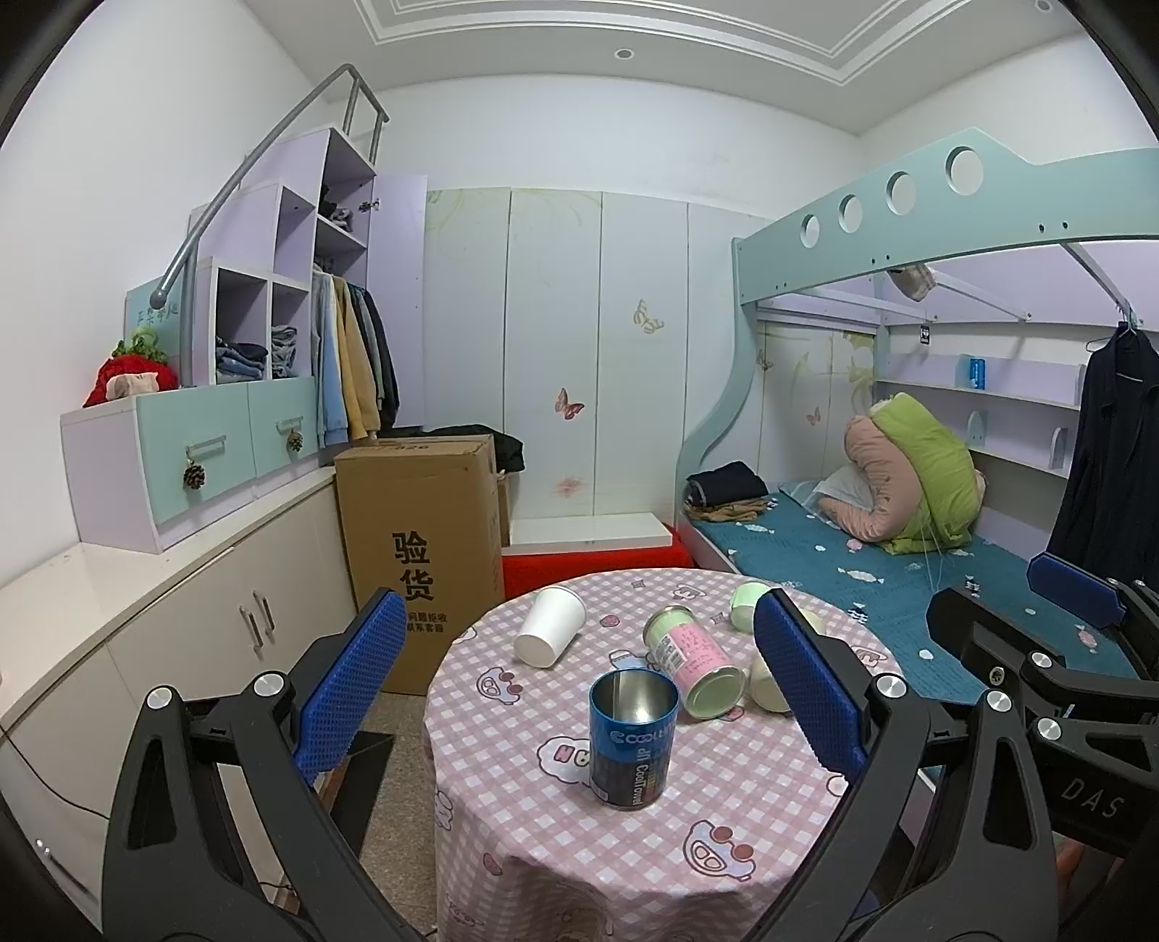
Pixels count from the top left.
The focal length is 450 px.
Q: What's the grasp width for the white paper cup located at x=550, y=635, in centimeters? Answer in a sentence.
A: Width-wise, the white paper cup located at x=550, y=635 comes in at 6.2 centimeters.
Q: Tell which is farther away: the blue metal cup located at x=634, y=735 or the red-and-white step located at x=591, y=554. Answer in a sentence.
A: Out of the blue metal cup located at x=634, y=735 and the red-and-white step located at x=591, y=554, the one further from the camera is the red-and-white step.
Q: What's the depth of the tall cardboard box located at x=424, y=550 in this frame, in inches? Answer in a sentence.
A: The tall cardboard box located at x=424, y=550 lies at roughly 47.3 inches from the camera.
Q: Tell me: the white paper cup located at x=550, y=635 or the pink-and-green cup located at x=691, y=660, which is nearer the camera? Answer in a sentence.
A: Comparing the white paper cup located at x=550, y=635 and the pink-and-green cup located at x=691, y=660, the smaller distance from the camera belongs to the pink-and-green cup.
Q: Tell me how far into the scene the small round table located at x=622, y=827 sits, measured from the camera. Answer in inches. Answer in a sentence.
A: From where the picture was taken, the small round table located at x=622, y=827 is about 10.4 inches away.
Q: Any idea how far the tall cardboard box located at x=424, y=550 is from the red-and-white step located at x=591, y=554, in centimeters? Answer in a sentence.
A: As the crow flies, the tall cardboard box located at x=424, y=550 to the red-and-white step located at x=591, y=554 is 63.4 centimeters.
